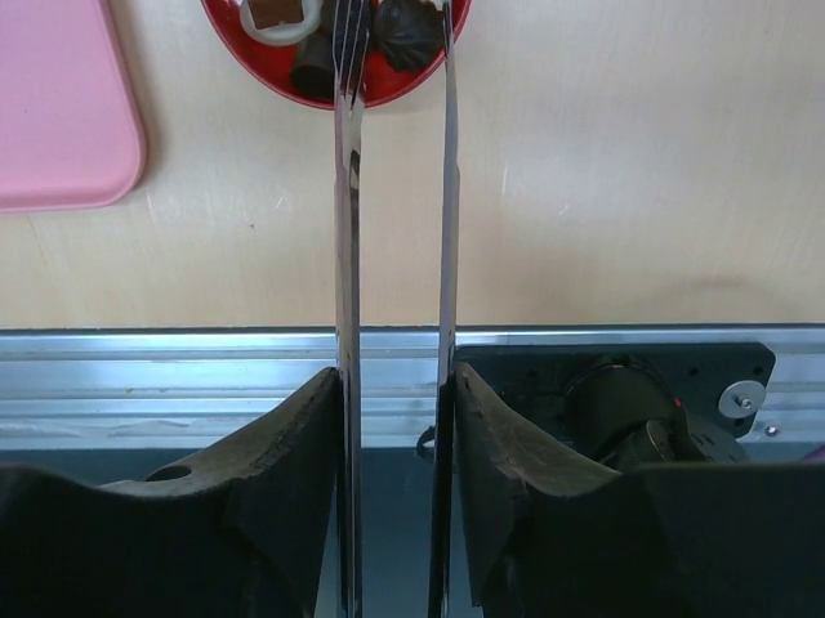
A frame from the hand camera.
**Question:** Distance the end effector must still advance to come level with the brown chocolate at pixel column 273, row 18?
**Answer:** 14.4 cm.

**Question:** The brown chocolate at pixel column 273, row 18 — left of the gripper or not? Answer yes or no.
**Answer:** Yes.

